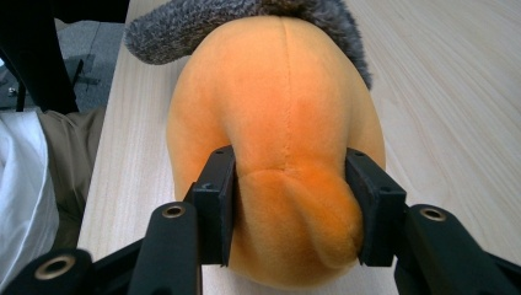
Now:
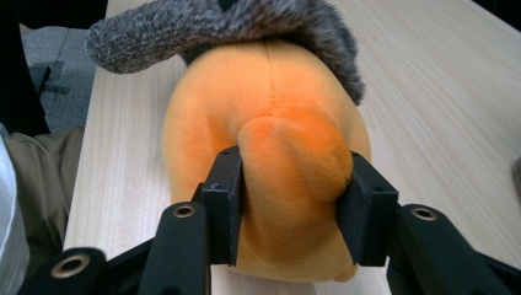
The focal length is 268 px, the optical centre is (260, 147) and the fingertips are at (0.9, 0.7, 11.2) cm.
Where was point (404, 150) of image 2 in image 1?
[428, 126]
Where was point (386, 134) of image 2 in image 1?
[408, 109]
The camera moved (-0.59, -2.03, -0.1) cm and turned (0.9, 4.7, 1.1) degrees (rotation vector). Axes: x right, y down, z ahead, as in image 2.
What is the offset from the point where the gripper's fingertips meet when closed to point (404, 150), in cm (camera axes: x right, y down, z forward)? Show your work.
In image 1: (428, 126)
Lens distortion: small
With the camera's turn undone = (428, 126) rotated by (-0.9, -4.7, -1.1) degrees = (398, 128)
Disparity in y = 128 − 150 = -22 px
Pixels from centre = 128 − 147 = -19 px
Depth = (focal length × move down − pixels from centre × move ahead) / disparity = (268 × (-2.03) − (-19) × (-0.1)) / (-22) = (-544.04 − 1.9) / (-22) = -545.94 / (-22) = 24.8 cm
Right of the camera ≈ 13.5 cm
Down from the camera ≈ 0.3 cm
From the fingertips = (right, down, depth) − fingertips = (13.5, 0.3, 24.8) − (0.9, 0.7, 11.2) = (12.6, -0.4, 13.6) cm
Would the fingertips close on that exact spot? no
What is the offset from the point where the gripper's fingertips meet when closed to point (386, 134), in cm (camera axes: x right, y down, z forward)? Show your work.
In image 1: (408, 109)
Lens distortion: small
With the camera's turn undone = (408, 109) rotated by (-0.9, -4.7, -1.1) degrees = (380, 112)
Disparity in y = 112 − 134 = -22 px
Pixels from centre = 112 − 147 = -35 px
Depth = (focal length × move down − pixels from centre × move ahead) / disparity = (268 × (-2.03) − (-35) × (-0.1)) / (-22) = (-544.04 − 3.5) / (-22) = -547.54 / (-22) = 24.9 cm
Right of the camera = (x − centre x) × depth / focal length = (386 − 260) × 24.9 / 268 = 11.7 cm
Down from the camera = (y − centre y) × depth / focal length = (134 − 147) × 24.9 / 268 = -1.2 cm
From the fingertips = (right, down, depth) − fingertips = (11.7, -1.2, 24.9) − (0.9, 0.7, 11.2) = (10.8, -1.9, 13.7) cm
Would the fingertips close on that exact spot? no
